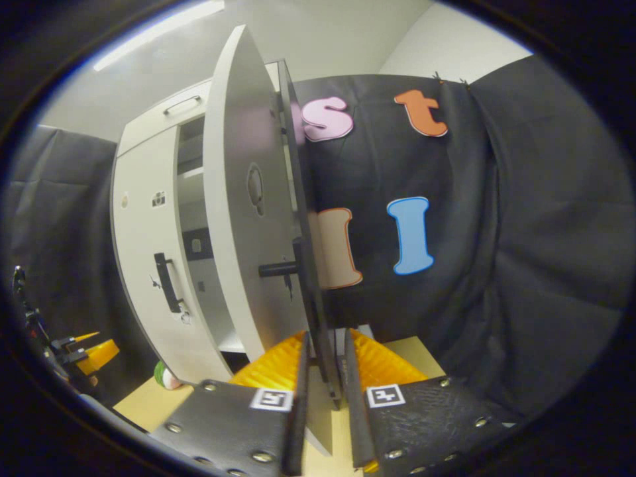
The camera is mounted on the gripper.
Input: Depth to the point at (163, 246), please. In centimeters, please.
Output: 37.0 cm.
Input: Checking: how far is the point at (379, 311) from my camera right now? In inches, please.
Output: 31.3 in.
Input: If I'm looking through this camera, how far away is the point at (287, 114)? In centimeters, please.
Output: 33.7 cm.
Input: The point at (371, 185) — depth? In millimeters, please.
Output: 710 mm.
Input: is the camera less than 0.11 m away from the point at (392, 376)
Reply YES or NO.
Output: YES.
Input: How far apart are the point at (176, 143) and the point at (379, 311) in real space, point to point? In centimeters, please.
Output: 92.7 cm.
